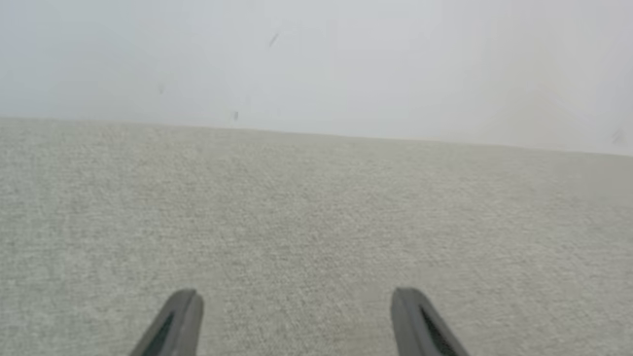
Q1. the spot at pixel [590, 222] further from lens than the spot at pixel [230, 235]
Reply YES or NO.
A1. YES

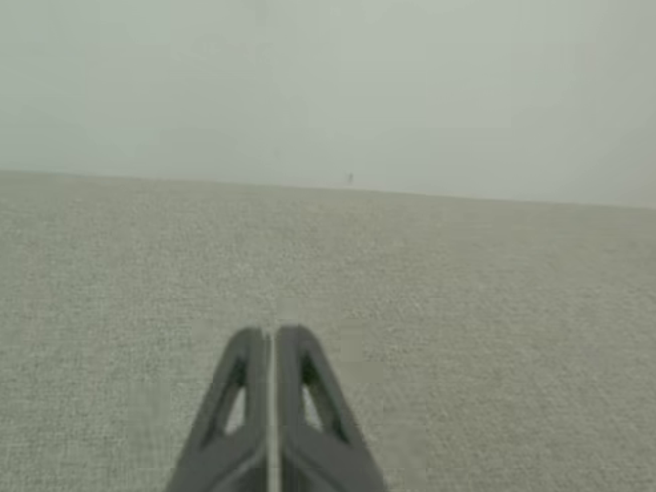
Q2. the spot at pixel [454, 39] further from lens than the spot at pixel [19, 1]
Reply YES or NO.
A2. YES

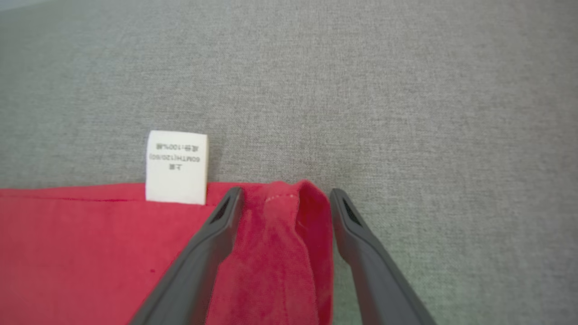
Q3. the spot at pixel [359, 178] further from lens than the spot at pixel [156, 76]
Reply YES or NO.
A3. NO

